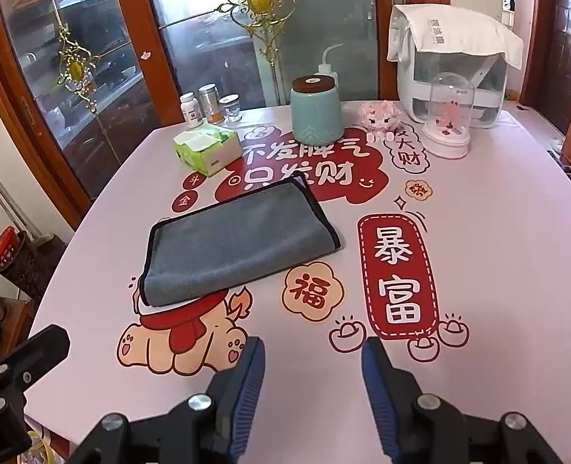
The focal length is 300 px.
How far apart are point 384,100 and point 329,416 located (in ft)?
2.73

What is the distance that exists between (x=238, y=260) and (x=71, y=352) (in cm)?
33.7

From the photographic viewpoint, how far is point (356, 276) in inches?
15.56

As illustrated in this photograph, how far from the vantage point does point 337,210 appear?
0.49 m

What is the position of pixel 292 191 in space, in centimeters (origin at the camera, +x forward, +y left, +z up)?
(51.9, -1.2, 7.0)

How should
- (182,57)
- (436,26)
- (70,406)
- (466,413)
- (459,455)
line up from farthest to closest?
(182,57) > (436,26) > (70,406) > (466,413) > (459,455)

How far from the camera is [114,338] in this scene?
39.0 centimetres

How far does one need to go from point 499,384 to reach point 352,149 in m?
0.51

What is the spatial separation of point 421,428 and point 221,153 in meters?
0.62

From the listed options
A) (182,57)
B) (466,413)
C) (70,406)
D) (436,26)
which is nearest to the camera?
(466,413)

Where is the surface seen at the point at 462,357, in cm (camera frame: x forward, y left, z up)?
(28.8, -20.8, -14.4)

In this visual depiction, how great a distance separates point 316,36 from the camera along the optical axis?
0.71m

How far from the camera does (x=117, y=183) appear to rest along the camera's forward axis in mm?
710

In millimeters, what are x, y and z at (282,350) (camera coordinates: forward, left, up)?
(341, 6, -141)

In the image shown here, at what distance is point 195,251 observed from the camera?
46.5 centimetres

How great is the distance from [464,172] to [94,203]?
0.86 m

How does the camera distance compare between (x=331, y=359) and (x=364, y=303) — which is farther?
(x=364, y=303)

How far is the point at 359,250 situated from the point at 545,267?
30.8cm

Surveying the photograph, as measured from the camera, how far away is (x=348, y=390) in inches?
11.54

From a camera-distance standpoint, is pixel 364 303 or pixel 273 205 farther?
pixel 273 205

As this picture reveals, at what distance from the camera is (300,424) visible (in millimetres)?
275

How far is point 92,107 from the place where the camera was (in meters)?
0.89

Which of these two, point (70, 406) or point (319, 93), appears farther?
point (319, 93)
